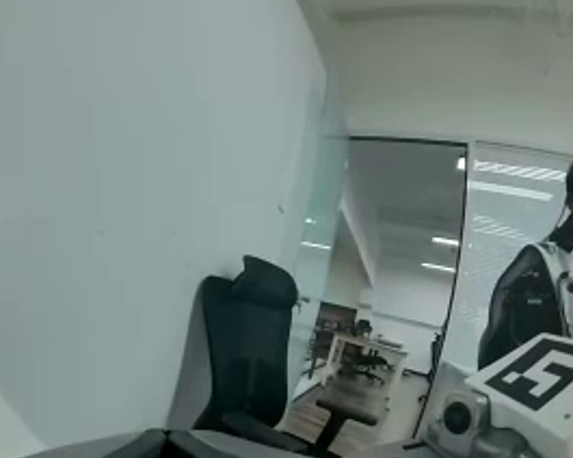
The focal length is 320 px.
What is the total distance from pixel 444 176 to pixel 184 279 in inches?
89.90

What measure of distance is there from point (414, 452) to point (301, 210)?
1785 mm

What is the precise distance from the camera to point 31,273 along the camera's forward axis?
1.604 ft

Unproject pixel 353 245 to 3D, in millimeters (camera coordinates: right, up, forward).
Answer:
(728, -169, 3722)

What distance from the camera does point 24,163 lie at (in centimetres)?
46.5

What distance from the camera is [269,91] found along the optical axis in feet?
4.689

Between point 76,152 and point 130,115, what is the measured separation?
0.606 ft

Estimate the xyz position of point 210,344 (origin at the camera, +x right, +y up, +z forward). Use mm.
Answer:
(-231, -378, 1006)

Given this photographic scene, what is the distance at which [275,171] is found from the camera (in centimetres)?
157.4

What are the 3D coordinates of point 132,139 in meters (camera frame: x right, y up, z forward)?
(-0.355, 0.229, 0.723)

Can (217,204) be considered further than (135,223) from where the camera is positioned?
Yes

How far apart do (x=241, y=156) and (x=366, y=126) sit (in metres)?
1.625

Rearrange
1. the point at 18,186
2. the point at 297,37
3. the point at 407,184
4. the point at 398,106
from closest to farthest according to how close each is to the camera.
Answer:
the point at 18,186 → the point at 297,37 → the point at 398,106 → the point at 407,184

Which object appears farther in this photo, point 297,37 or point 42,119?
point 297,37

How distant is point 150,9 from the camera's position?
0.730 m

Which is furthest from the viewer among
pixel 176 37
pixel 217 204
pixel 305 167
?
pixel 305 167

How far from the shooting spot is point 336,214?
99.29 inches

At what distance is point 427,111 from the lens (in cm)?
247.9

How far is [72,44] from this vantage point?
533 mm

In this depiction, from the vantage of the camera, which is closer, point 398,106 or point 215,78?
point 215,78

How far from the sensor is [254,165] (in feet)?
4.451

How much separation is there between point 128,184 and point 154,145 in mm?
139

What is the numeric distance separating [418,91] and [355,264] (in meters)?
1.884
